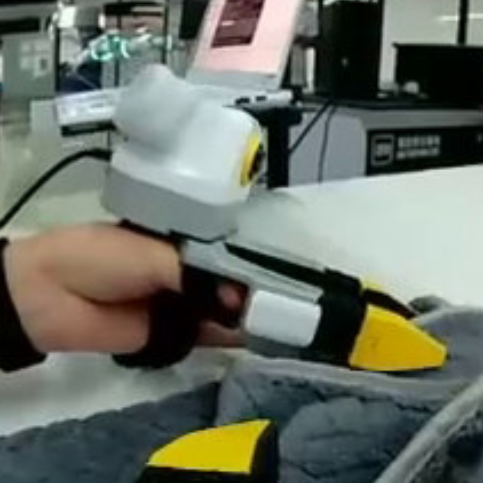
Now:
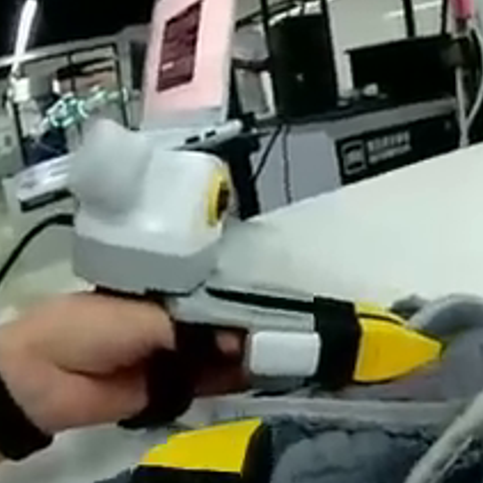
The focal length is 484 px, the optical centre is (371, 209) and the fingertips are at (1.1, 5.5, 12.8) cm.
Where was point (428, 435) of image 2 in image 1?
[435, 408]
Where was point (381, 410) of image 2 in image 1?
[392, 384]
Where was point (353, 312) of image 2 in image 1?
[358, 289]
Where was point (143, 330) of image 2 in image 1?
[152, 268]
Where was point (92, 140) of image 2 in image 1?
[144, 81]
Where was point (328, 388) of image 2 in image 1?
[336, 361]
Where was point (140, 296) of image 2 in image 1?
[162, 236]
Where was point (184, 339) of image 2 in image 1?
[189, 284]
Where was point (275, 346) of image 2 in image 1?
[274, 309]
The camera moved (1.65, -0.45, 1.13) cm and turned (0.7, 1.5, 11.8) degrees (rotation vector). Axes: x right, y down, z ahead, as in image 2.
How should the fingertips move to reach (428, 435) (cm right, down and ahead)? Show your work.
Same point in image 1: (435, 408)
Lens distortion: too large to triangulate
Estimated depth ≈ 15.1 cm
Right of the camera ≈ 1.9 cm
Down from the camera ≈ 7.7 cm
Offset = (right, down, depth) − fingertips = (1.9, 7.7, 15.1) − (1.1, 5.5, 12.8) = (0.8, 2.2, 2.3) cm
Between the fingers? no
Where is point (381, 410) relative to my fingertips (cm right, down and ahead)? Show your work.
Same point in image 1: (392, 384)
Lens distortion: too large to triangulate
Estimated depth ≈ 16.2 cm
Right of the camera ≈ 0.3 cm
Down from the camera ≈ 7.2 cm
Offset = (right, down, depth) − fingertips = (0.3, 7.2, 16.2) − (1.1, 5.5, 12.8) = (-0.8, 1.7, 3.4) cm
Between the fingers? no
